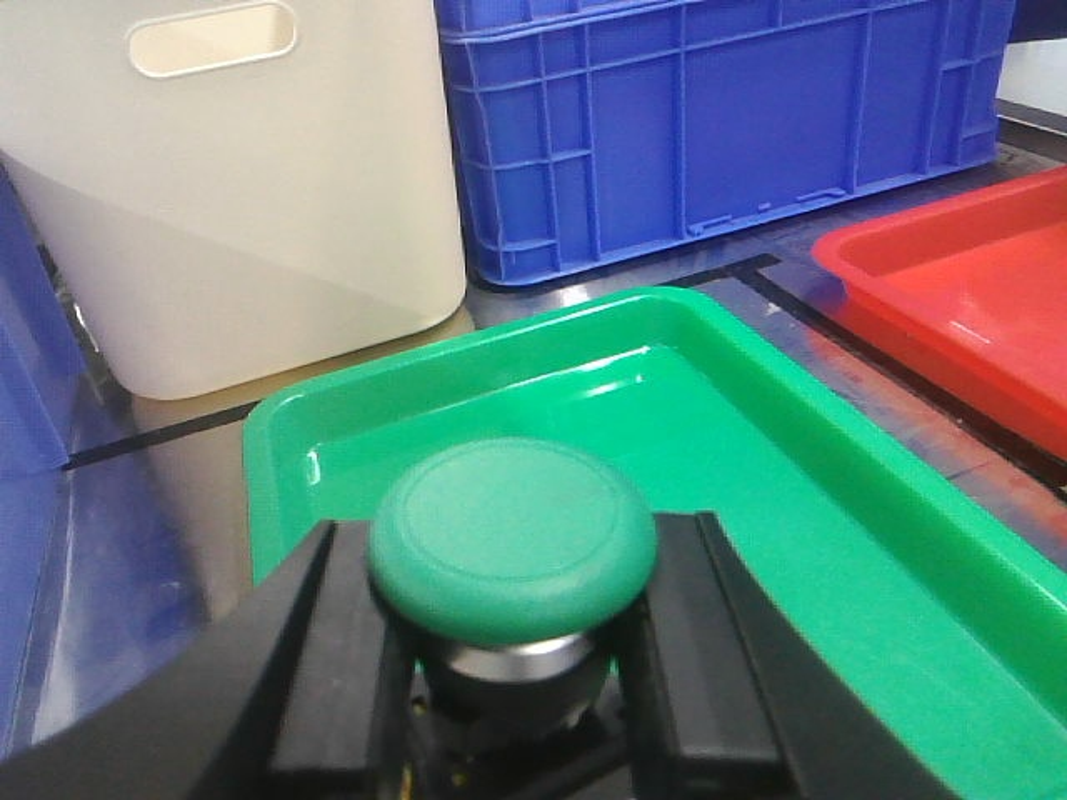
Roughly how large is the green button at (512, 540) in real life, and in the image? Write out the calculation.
Actual span ~ 3.7 cm
Edge pixels: (369, 558), (651, 523)
Apparent span = sqrt((651 - 369)**2 + (558 - 523)**2) = 284 px
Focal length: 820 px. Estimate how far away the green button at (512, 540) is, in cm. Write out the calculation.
Depth = focal length * actual span / apparent span = 820 * 3.7 / 284 = 10.7 cm
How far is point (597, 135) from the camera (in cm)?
52.9
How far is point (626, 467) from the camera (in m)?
0.395
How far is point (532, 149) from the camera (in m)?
0.521
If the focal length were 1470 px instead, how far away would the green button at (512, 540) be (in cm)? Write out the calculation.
Depth = focal length * actual span / apparent span = 1470 * 3.7 / 284 = 19.2 cm
